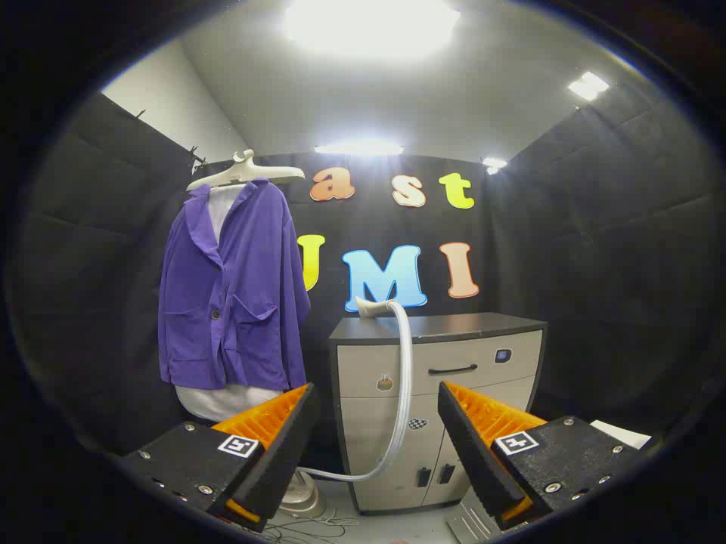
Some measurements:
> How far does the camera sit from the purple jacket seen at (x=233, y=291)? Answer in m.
Depth: 0.478m.
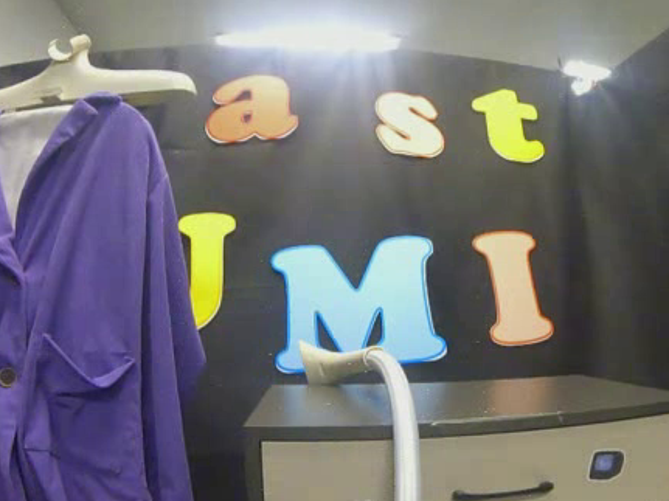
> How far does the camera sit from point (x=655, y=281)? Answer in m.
Depth: 0.922m.
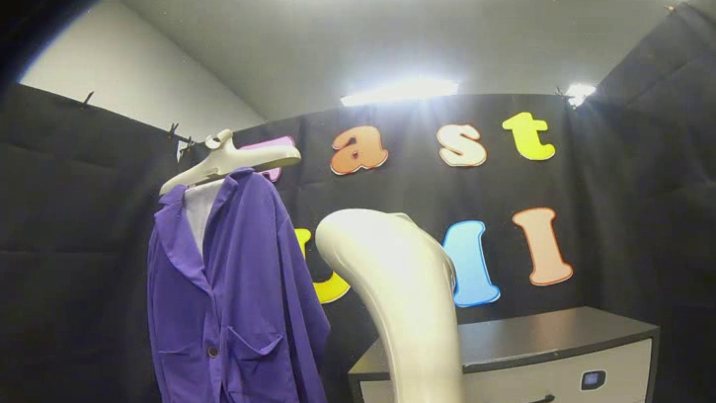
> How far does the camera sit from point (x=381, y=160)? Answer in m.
Depth: 1.215m.
